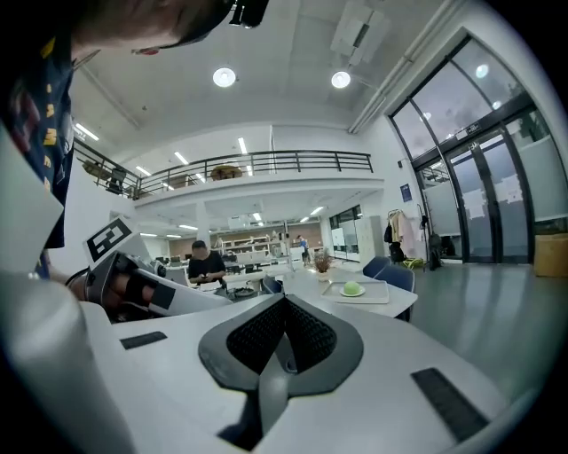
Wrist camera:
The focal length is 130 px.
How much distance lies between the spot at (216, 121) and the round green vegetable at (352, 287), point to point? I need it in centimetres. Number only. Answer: 502.4
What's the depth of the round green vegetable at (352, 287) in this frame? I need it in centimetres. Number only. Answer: 69.3
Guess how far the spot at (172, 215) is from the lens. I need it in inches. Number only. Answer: 158.0
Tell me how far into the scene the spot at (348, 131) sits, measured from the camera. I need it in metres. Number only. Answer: 3.921
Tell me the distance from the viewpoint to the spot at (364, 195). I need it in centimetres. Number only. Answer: 444.5
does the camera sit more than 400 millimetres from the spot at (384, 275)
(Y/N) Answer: Y
